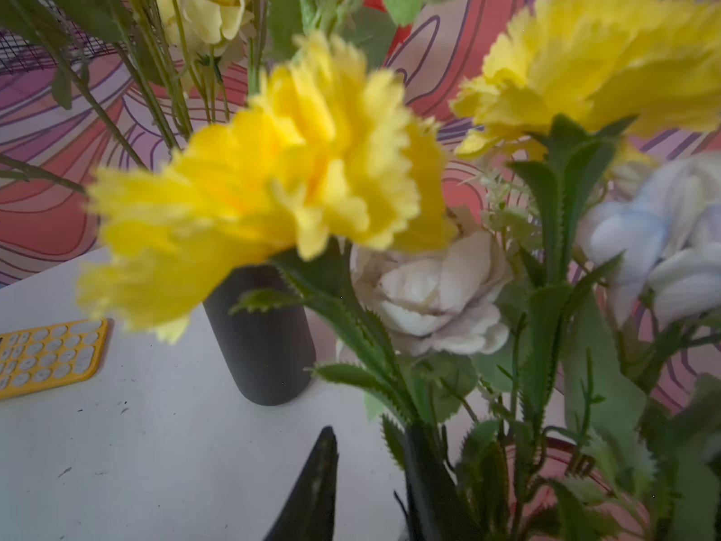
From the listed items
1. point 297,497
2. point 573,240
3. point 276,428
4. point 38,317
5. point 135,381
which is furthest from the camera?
point 38,317

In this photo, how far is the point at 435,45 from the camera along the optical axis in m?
0.361

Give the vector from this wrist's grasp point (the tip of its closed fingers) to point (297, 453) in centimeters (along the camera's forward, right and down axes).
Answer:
(23.3, -7.1, 13.3)

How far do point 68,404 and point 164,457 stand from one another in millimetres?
142

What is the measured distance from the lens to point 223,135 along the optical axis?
2.26 inches

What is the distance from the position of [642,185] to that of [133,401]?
0.475 meters

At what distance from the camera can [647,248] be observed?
0.082 m

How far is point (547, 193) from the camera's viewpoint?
0.081 meters

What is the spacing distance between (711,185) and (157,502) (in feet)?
1.421

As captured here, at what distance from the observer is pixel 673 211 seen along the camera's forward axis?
0.079 meters

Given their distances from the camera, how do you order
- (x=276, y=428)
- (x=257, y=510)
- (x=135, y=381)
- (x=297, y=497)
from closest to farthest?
1. (x=297, y=497)
2. (x=257, y=510)
3. (x=276, y=428)
4. (x=135, y=381)

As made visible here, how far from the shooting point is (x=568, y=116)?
0.074m

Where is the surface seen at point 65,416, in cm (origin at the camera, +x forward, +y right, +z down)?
(35.1, -33.4, 15.4)

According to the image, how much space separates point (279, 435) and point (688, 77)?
384 millimetres

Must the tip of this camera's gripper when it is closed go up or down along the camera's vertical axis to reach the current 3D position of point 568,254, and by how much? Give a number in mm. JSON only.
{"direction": "up", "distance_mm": 55}

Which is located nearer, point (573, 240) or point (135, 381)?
point (573, 240)

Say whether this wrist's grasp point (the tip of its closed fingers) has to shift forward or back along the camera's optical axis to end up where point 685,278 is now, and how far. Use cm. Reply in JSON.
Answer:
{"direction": "back", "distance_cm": 1.7}

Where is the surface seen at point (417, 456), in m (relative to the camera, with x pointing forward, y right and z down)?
(0.077, 0.015, 0.045)

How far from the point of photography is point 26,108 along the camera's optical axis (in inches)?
17.23

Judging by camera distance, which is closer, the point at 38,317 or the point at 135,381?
the point at 135,381

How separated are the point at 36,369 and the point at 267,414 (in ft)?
0.952

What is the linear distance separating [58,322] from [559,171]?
0.600m

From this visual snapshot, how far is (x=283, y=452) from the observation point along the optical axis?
329 mm

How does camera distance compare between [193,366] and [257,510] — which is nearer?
[257,510]

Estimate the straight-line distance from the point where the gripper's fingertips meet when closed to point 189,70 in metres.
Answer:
0.244

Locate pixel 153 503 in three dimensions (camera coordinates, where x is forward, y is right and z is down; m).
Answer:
(0.299, -0.200, 0.211)

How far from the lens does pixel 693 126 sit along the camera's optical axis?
0.078 metres
